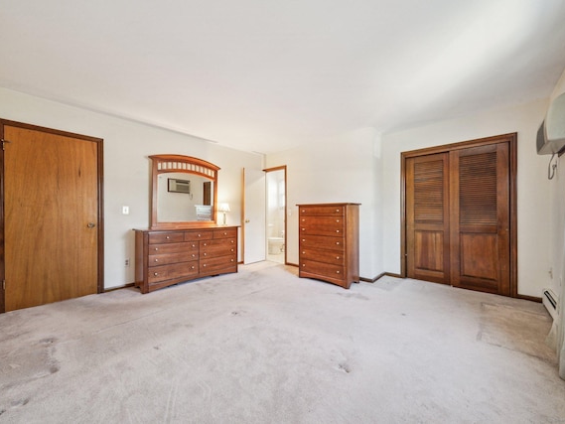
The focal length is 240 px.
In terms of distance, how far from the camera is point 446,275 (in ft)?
11.6

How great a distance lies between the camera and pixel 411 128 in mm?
3817

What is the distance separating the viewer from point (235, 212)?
4940mm

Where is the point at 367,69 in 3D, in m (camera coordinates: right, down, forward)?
(0.81, -1.35, 2.25)

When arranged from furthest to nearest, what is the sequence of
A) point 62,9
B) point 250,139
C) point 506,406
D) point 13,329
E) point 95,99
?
1. point 250,139
2. point 95,99
3. point 13,329
4. point 62,9
5. point 506,406

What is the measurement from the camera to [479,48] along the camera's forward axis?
194 centimetres

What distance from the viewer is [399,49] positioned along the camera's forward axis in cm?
197

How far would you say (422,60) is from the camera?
210cm

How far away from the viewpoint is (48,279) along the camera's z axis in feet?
9.42

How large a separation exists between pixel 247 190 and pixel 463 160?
12.2 feet

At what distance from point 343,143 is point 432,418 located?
144 inches

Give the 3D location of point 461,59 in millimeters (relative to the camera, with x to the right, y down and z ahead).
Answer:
(1562, -1337, 2080)

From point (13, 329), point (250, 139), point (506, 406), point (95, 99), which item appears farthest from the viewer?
point (250, 139)

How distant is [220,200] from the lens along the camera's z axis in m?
4.67

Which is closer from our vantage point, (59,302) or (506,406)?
(506,406)

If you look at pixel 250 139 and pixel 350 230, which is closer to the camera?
pixel 350 230

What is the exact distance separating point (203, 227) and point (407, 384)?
339 centimetres

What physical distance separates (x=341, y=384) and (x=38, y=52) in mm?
3499

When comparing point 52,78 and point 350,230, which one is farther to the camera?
point 350,230

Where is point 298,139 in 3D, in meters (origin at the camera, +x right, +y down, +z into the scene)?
(0.29, -1.34, 4.39)

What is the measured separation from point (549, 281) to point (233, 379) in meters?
3.67

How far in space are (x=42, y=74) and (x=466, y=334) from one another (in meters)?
4.69

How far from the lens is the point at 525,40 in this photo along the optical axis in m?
1.87
